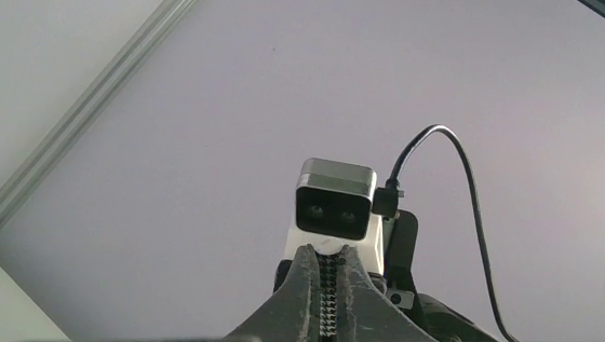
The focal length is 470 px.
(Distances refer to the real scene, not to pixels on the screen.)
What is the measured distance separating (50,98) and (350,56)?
488 mm

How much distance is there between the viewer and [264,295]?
729mm

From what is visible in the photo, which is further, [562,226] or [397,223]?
[562,226]

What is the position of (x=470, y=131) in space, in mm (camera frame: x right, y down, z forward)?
(267, -63, 723)

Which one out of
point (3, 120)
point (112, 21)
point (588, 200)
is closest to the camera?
point (588, 200)

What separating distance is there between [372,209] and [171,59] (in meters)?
0.68

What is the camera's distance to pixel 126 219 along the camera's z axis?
795 mm

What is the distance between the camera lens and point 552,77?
714 millimetres

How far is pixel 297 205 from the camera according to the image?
25.5cm

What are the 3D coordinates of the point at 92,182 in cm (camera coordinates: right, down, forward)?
(-35.7, 2.2, 81.9)

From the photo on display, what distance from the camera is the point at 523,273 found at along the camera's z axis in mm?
667

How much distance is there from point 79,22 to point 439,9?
562 millimetres

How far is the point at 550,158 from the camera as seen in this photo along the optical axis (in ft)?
2.27

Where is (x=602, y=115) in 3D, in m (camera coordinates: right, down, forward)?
(0.463, -0.086, 0.688)

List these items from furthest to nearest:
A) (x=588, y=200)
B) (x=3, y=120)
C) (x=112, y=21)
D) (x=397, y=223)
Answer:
1. (x=112, y=21)
2. (x=3, y=120)
3. (x=588, y=200)
4. (x=397, y=223)

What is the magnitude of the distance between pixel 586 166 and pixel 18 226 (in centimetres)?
93.8

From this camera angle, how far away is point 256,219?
75.7 centimetres

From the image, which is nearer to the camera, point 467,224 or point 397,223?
point 397,223

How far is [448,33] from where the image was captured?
758 mm

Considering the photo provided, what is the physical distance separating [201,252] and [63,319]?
257mm

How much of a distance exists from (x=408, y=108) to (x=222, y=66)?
32.7 centimetres

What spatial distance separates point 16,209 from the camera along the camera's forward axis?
83.2 cm

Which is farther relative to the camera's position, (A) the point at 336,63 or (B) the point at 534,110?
(A) the point at 336,63
